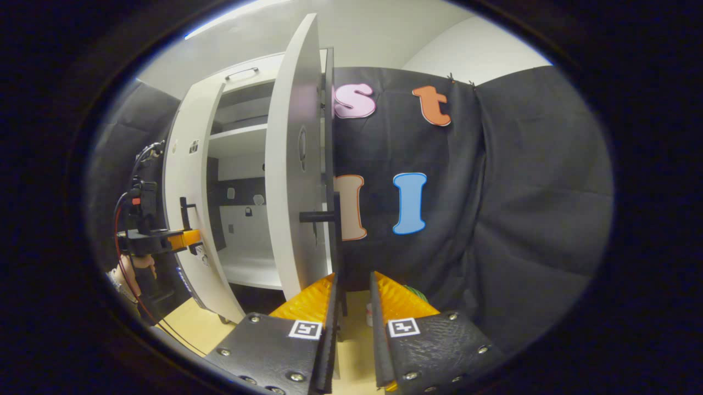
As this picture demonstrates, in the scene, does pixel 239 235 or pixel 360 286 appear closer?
pixel 239 235

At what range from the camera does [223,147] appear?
0.45 metres

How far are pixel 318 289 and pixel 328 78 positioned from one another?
17.27 inches

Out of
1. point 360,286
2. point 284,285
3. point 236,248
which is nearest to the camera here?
point 284,285

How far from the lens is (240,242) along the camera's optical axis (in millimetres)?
648

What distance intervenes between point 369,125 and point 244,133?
49.0cm

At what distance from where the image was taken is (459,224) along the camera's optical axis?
29.56 inches

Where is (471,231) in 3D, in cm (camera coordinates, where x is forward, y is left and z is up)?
(74.7, -60.9, -17.6)

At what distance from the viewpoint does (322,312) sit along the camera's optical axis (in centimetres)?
8.2

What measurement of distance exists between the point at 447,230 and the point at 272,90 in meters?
0.95

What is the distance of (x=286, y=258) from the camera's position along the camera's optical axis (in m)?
0.11

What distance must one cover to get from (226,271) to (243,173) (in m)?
0.44

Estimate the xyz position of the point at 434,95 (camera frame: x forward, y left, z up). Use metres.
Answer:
(0.662, -0.407, 0.610)

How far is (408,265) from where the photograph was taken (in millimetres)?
772

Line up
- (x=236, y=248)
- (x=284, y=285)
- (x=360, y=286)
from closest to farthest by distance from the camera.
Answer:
(x=284, y=285) → (x=236, y=248) → (x=360, y=286)

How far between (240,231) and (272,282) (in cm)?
37.5

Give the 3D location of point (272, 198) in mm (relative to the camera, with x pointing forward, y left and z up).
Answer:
(107, 53, 3)

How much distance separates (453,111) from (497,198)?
53.6cm

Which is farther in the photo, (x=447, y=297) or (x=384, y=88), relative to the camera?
(x=447, y=297)

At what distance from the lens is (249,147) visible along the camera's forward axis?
50.6 centimetres

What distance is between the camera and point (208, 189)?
0.53 meters

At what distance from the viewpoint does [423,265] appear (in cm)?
77.9

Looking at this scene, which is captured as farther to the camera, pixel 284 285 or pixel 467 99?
pixel 467 99
